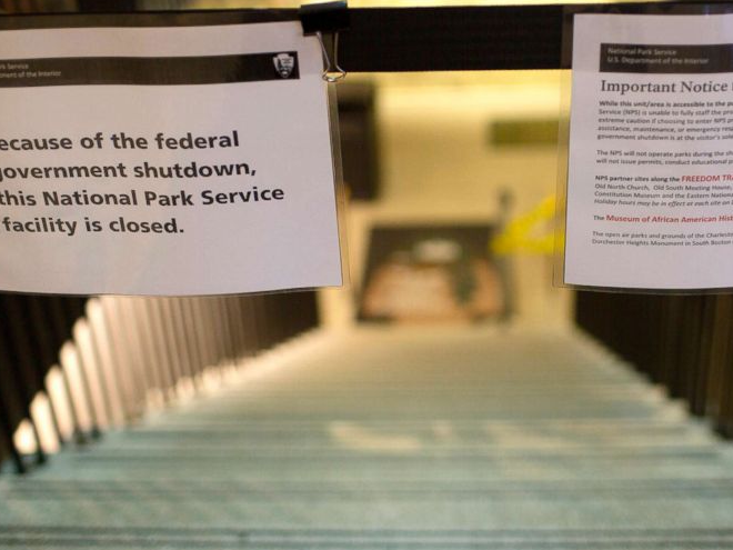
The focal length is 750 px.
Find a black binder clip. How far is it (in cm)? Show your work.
Pixel: (327, 26)
Edges: (321, 3), (335, 82)
Size in the image = √((335 - 321)² + (82 - 3)²) = 80 px
Physical size ≈ 5.6 cm
Depth = focal length · physical size / size in the image = 750 · 5.6 / 80 = 52.5 cm
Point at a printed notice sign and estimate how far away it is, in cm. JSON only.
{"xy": [144, 159], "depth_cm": 56.0}
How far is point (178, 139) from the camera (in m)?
0.55
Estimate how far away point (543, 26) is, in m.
0.56
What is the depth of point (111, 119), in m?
0.55
